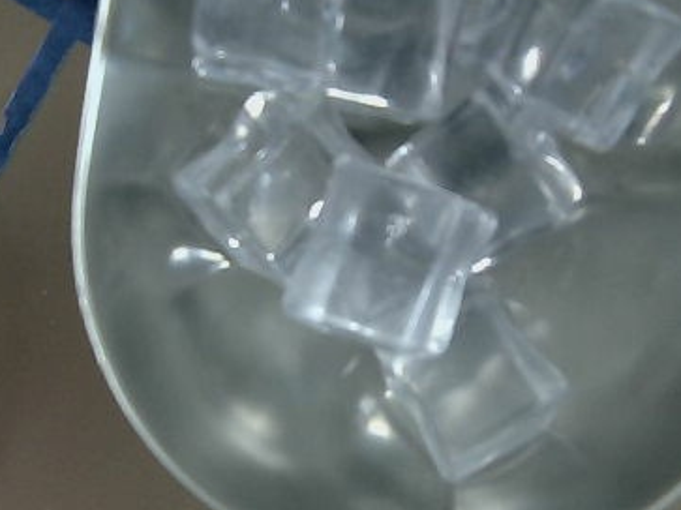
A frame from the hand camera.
- Estimate the camera's range to the surface at [415, 105]. Measure in cm.
= 14.0
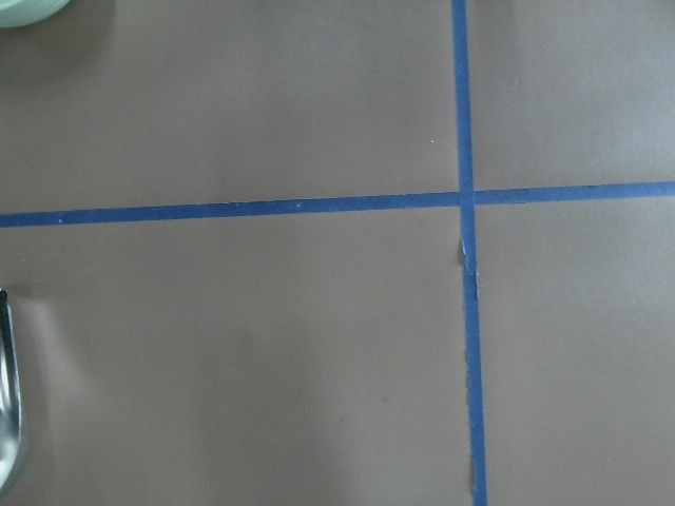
- Estimate the camera's range to the surface at [258, 214]. Measure in cm.
= 34.5
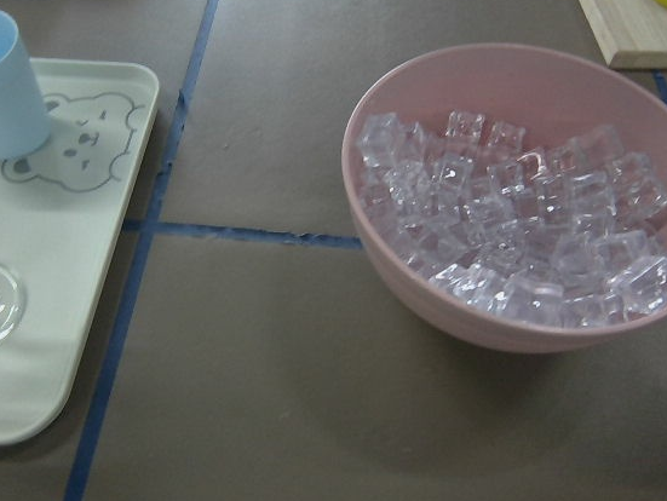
- Estimate the camera's range to the surface at [19, 284]. Measure in cm.
= 36.0
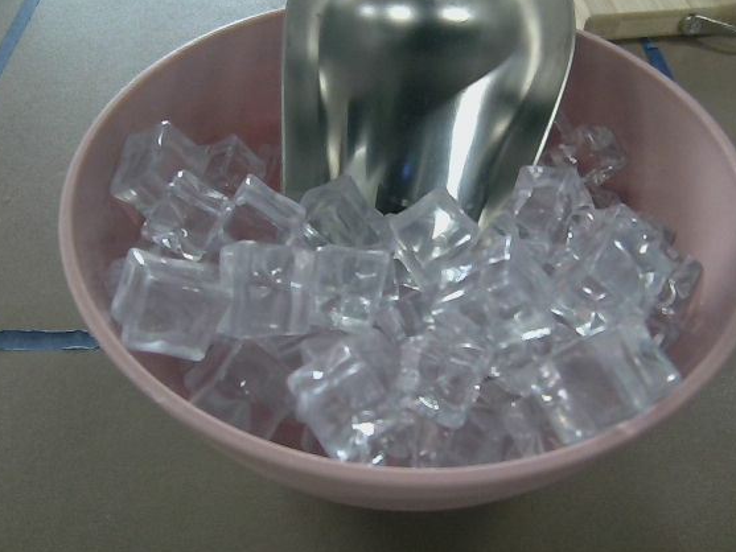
- Estimate the camera's range to the surface at [471, 209]. Measure in cm.
= 22.0
